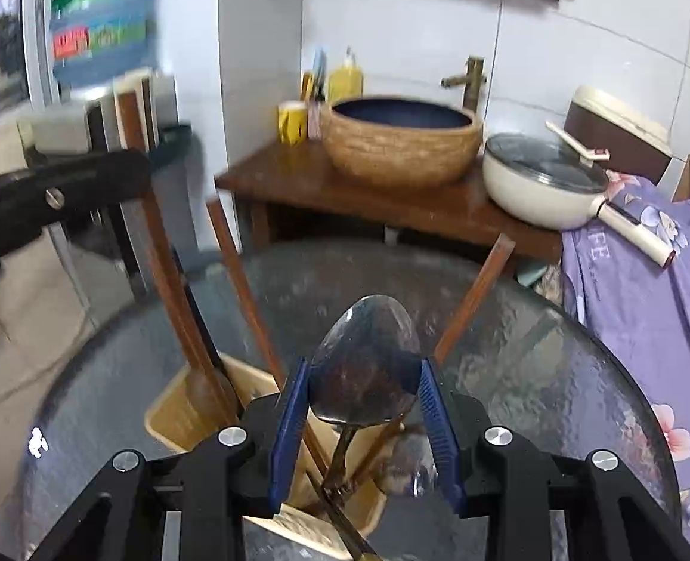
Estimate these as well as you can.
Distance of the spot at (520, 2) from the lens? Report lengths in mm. I'd estimate 688 millimeters.
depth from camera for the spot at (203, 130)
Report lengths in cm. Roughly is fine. It's roughly 83 centimeters from the lens.
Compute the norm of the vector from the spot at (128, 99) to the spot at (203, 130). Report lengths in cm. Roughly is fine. It comes to 84 centimeters.
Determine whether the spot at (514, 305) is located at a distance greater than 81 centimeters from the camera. no
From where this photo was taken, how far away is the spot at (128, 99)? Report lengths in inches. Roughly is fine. About 4 inches.
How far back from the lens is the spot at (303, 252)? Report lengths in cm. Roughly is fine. 58 centimeters or so.
